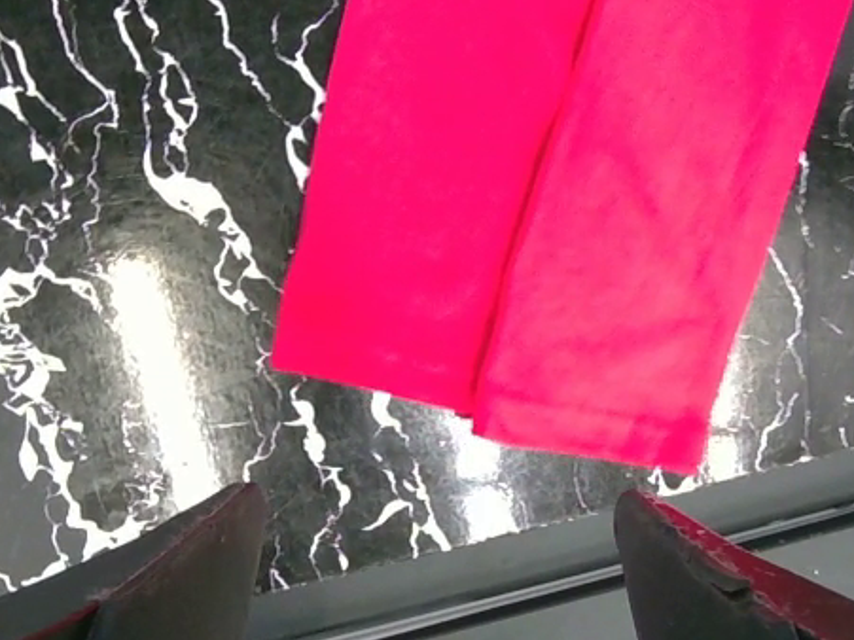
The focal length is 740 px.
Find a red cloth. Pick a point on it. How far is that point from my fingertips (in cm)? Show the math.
Where the fingertips would meet: at (440, 504), depth ≈ 14.9 cm
Red cloth: at (563, 135), depth ≈ 30.3 cm
Forward = object depth - fingertip depth = 30.3 - 14.9 = 15.4 cm
Right of the fingertips ≈ 4.9 cm
Down from the fingertips ≈ -13.2 cm
Straight-line distance = √(forward² + right² + down²) = √(15.4² + 4.9² + (-13.2)²) = 20.9 cm
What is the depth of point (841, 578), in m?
0.40
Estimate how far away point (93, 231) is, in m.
0.28
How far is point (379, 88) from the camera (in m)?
0.29
